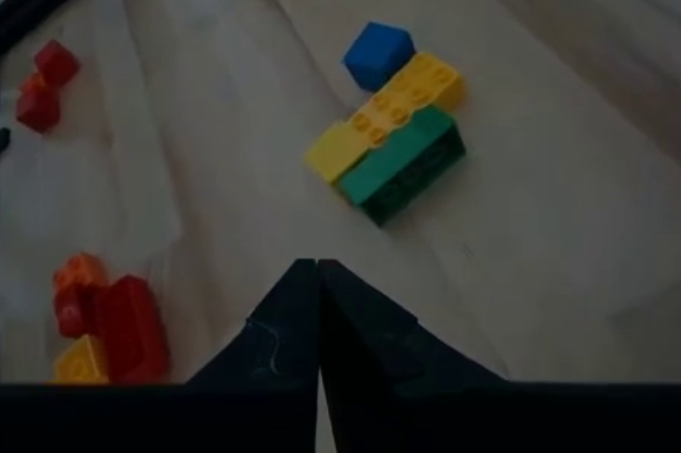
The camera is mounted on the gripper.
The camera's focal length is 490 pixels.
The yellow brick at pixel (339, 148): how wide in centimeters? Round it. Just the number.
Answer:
3
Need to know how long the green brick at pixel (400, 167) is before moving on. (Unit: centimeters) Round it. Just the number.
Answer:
6
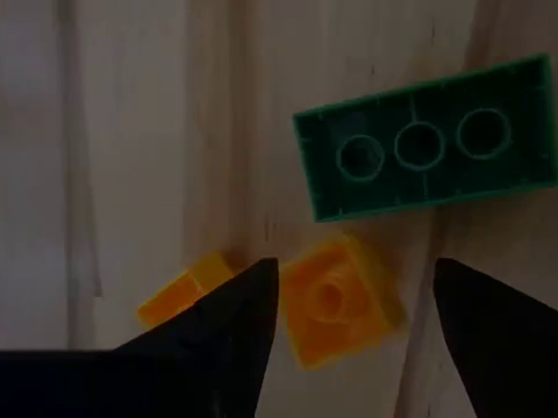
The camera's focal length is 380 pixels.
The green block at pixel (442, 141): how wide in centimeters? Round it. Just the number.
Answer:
3
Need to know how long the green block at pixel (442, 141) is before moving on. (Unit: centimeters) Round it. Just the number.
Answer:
6
